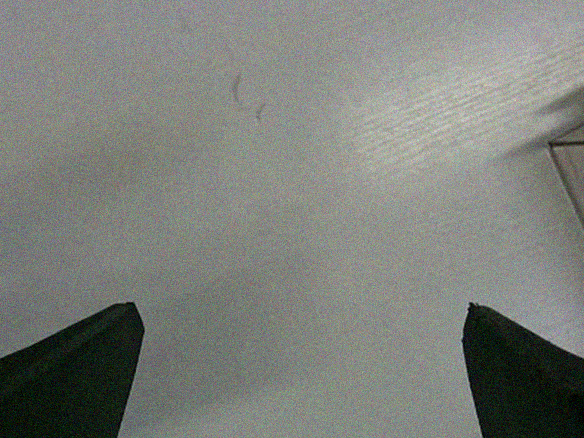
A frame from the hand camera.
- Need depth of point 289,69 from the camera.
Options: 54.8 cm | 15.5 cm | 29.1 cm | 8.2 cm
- 29.1 cm
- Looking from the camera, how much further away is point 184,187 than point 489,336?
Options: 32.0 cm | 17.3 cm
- 17.3 cm
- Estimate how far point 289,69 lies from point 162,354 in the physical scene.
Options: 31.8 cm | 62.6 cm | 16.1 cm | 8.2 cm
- 16.1 cm
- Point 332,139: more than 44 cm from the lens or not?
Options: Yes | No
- No
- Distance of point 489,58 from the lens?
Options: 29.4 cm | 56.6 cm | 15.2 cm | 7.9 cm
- 29.4 cm
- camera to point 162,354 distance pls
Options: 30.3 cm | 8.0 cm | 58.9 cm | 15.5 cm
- 30.3 cm
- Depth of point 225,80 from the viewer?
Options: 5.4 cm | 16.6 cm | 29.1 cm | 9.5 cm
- 29.1 cm
